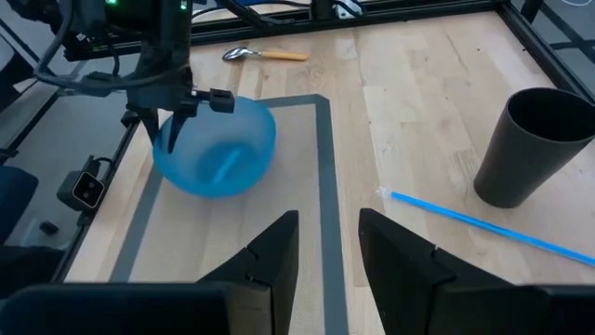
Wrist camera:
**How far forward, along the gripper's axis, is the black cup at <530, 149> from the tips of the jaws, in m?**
about 0.174 metres

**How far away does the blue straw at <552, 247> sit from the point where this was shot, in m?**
about 0.328 metres

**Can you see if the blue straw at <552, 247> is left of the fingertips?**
no

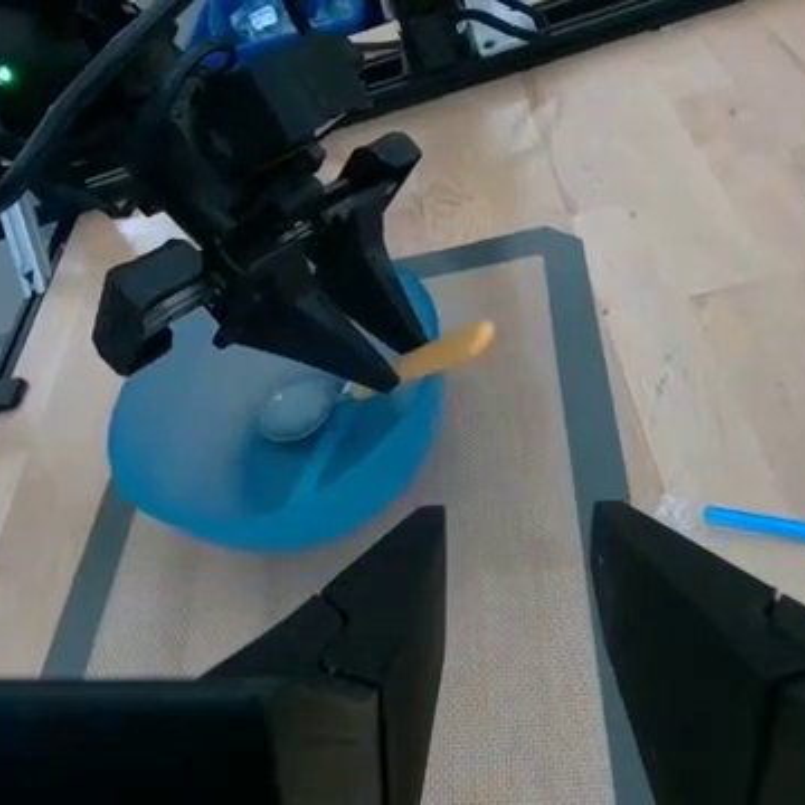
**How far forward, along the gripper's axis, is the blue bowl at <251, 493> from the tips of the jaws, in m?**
about 0.246 metres

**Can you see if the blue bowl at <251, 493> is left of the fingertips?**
yes

